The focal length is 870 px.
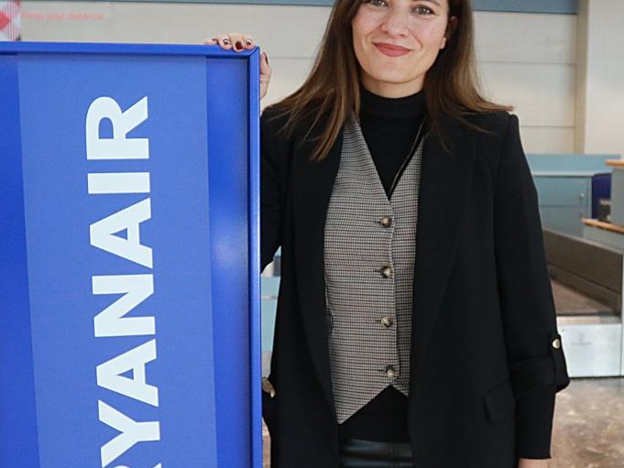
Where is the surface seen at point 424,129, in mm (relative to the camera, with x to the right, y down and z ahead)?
(164, -152, 1258)

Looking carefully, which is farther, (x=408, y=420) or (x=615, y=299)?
(x=615, y=299)

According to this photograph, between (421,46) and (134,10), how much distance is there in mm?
7053

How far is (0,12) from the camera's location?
7786mm

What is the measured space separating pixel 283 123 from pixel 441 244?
300mm

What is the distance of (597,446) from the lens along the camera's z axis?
11.7 feet

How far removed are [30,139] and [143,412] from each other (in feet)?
1.18

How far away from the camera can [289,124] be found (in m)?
1.27

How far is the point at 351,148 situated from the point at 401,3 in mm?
214

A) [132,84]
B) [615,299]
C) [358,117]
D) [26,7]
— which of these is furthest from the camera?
[26,7]

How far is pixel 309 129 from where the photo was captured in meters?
1.25

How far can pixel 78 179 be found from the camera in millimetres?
1079

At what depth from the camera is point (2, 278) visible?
1095 mm

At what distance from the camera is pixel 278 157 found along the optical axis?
1262 mm

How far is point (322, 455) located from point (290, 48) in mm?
7050

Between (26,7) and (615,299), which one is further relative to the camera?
(26,7)

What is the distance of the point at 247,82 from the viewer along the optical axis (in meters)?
1.10

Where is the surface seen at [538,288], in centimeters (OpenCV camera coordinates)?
(32, 8, 120)

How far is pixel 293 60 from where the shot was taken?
26.3 ft

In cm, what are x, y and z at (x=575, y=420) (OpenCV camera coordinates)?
(121, 86, 393)

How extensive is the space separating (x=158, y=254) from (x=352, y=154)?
1.05ft

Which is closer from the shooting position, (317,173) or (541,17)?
(317,173)

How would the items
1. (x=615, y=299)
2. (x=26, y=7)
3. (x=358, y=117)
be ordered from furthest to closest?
1. (x=26, y=7)
2. (x=615, y=299)
3. (x=358, y=117)
